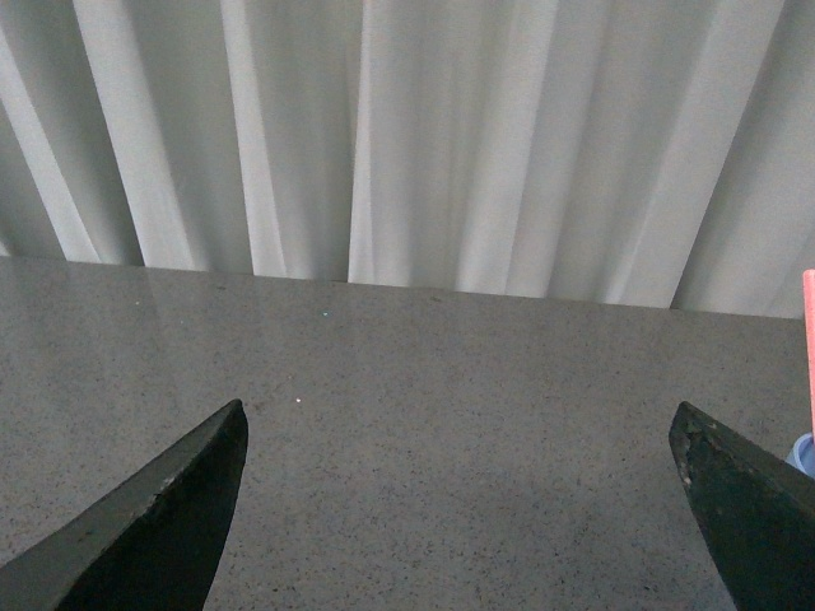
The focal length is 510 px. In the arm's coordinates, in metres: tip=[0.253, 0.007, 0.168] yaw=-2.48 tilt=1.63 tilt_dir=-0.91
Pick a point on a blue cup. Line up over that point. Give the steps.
Blue cup: pixel (802, 455)
Spot straight below the gripper: below the picture
Gap right in the picture: about 0.250 m
Gap up in the picture: about 0.165 m
Picture right, in the arm's axes = (cos(yaw), sin(yaw)) = (cos(-2.48), sin(-2.48)) = (-0.789, -0.614)
Picture up, in the arm's axes = (-sin(yaw), cos(yaw)) = (0.614, -0.789)
Move = gap right * picture right + gap up * picture up = 0.250 * (-0.789, -0.614) + 0.165 * (0.614, -0.789) = (-0.096, -0.284) m
New position = tip + move = (0.253, 0.007) + (-0.096, -0.284) = (0.157, -0.277) m
Length of the move = sqrt((-0.096)^2 + (-0.284)^2) = 0.300 m
Lined up before the move (within 0.02 m)? 0.300 >= 0.02, so no
